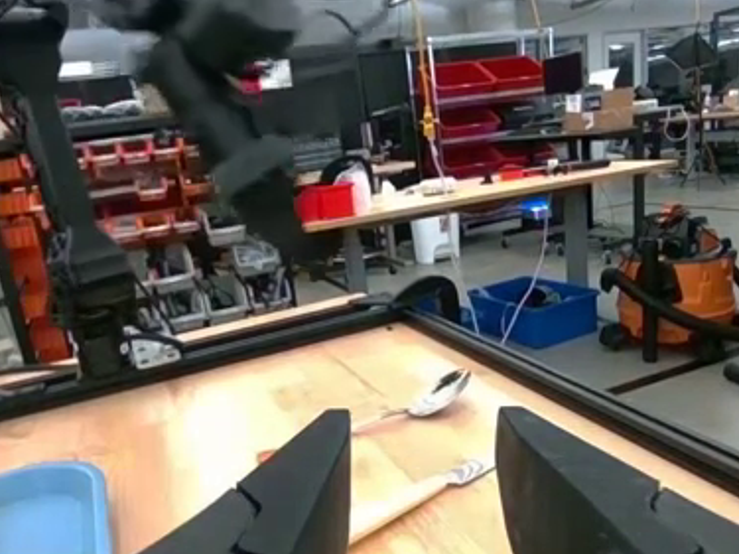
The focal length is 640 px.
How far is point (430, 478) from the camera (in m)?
0.469
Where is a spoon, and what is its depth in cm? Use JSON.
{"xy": [438, 399], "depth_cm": 57.1}
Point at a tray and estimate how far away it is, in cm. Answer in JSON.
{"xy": [38, 505], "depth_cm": 49.7}
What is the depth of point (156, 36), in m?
0.464
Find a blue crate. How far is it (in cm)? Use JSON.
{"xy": [556, 322], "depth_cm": 289.5}
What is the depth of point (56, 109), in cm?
65.3
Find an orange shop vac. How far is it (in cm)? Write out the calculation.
Location: (678, 273)
Opposite edges: (685, 207), (689, 347)
Size in the image = sqrt((689 - 685)**2 + (347 - 207)**2) = 140 px
Actual size ~ 54.6 cm
Distance = focal length * actual size / size in the image = 640 * 54.6 / 140 = 249.6 cm
